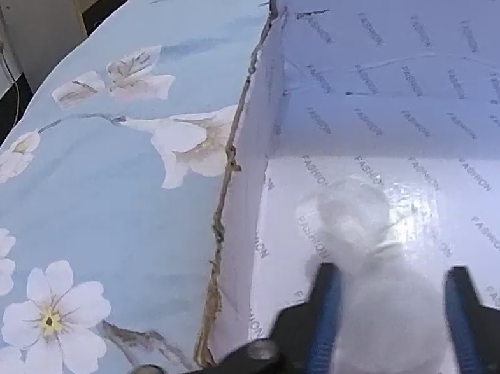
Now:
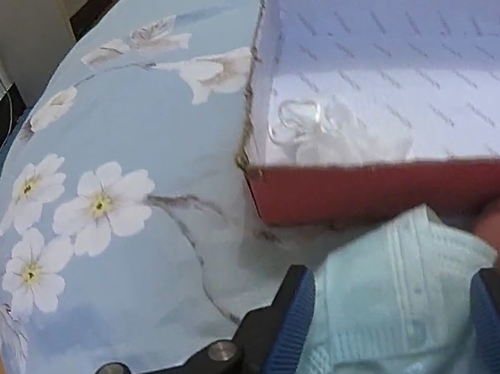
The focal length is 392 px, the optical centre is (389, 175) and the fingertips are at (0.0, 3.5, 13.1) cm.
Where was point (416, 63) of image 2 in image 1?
[460, 149]
